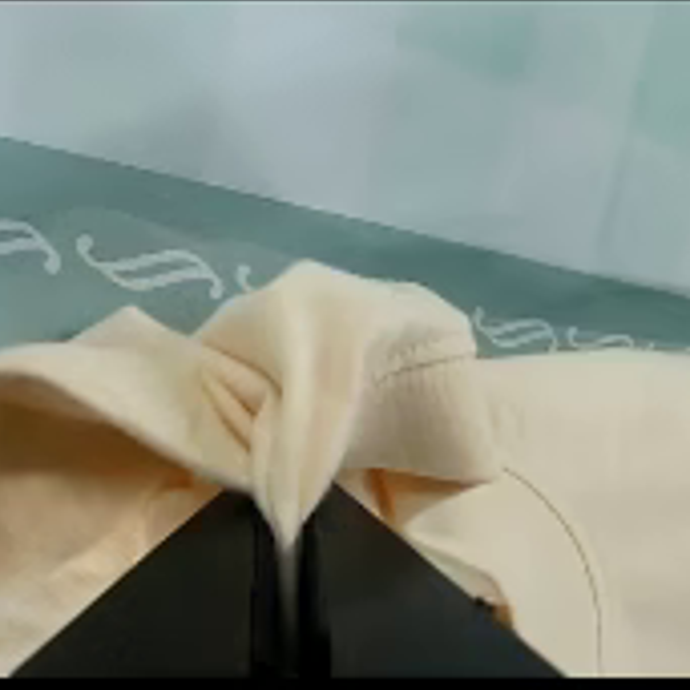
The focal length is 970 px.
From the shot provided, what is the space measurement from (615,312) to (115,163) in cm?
15.2

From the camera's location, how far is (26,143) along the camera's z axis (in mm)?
175

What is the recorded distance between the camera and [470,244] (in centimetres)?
23.9

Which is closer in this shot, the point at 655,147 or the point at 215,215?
the point at 215,215

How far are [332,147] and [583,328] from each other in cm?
9.7

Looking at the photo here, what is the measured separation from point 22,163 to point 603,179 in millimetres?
154

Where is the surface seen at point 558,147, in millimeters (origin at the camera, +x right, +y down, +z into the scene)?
(54, -50, 249)

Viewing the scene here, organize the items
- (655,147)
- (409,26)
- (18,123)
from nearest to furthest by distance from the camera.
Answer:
(18,123), (409,26), (655,147)

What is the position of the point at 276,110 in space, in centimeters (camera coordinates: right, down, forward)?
(-1.4, -4.9, 20.2)

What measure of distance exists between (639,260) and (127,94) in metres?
0.16

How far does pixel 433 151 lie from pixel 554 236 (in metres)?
0.05

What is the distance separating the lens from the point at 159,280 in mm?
195

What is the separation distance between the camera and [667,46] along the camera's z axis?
26.4 cm

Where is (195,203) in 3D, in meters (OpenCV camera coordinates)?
(-0.030, -0.029, 0.197)

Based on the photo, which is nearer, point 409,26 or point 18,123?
point 18,123

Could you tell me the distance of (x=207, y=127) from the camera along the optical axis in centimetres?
19.5

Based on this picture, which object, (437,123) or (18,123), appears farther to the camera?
(437,123)

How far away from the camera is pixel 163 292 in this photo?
0.20 m

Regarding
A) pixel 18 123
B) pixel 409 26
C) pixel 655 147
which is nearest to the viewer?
pixel 18 123

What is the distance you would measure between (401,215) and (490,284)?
3.4cm

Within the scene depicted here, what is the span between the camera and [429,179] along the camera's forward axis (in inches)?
9.00

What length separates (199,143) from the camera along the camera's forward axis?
0.637ft

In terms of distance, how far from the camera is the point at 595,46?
249 mm
